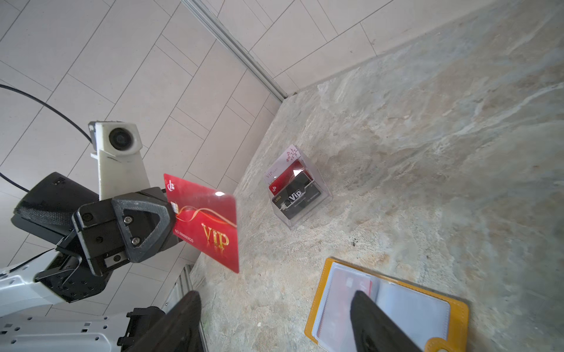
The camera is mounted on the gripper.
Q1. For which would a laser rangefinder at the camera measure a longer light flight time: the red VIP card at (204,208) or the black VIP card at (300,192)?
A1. the black VIP card

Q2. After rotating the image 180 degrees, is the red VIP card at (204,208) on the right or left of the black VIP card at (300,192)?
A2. right

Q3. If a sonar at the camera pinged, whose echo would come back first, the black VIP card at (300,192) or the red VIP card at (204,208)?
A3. the red VIP card

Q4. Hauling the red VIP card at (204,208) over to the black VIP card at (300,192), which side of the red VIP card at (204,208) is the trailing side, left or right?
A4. left

